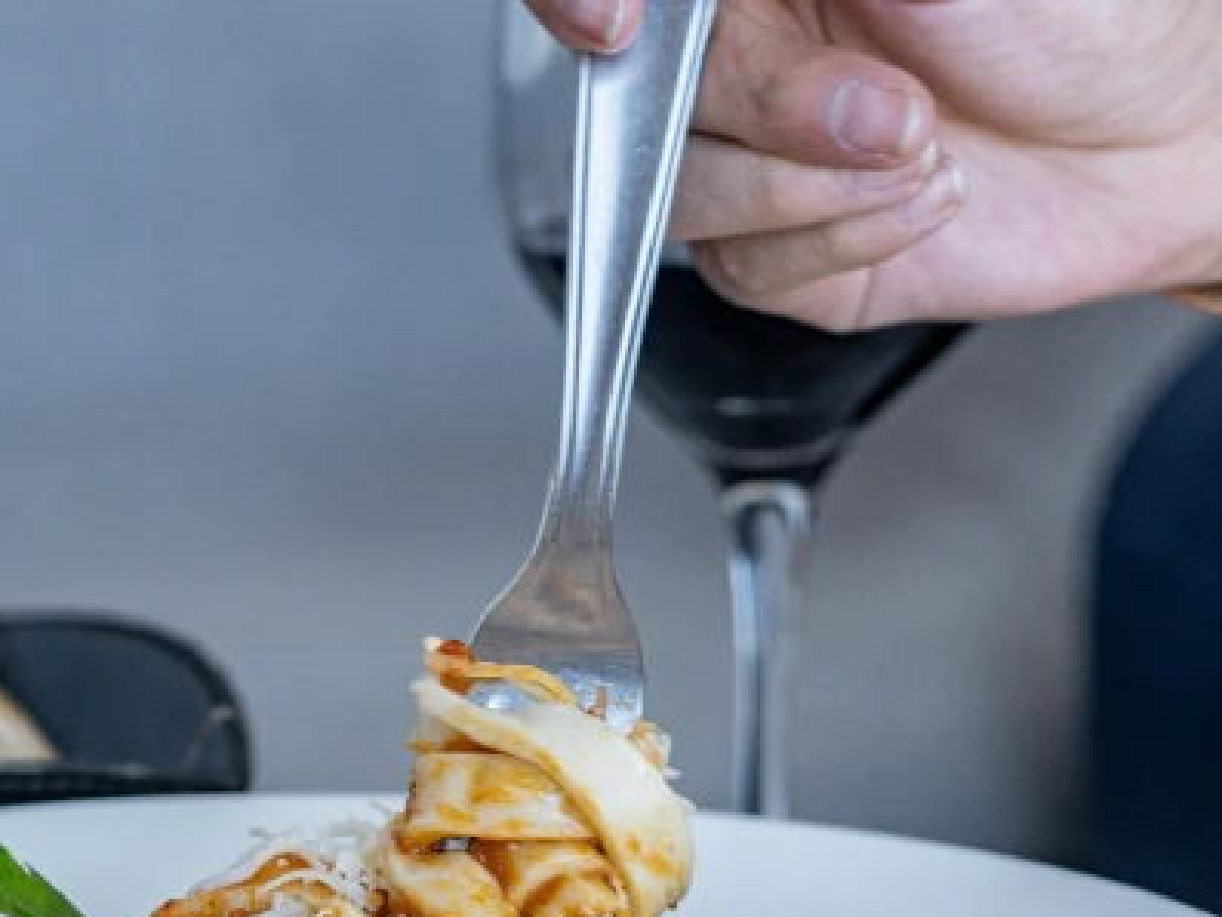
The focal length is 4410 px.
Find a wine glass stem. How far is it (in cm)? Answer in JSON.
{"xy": [764, 635], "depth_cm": 91.0}
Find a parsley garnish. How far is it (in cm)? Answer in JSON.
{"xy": [13, 906], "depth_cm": 67.3}
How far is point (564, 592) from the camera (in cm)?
70.0
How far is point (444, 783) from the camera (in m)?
0.651
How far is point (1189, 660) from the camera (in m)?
1.196
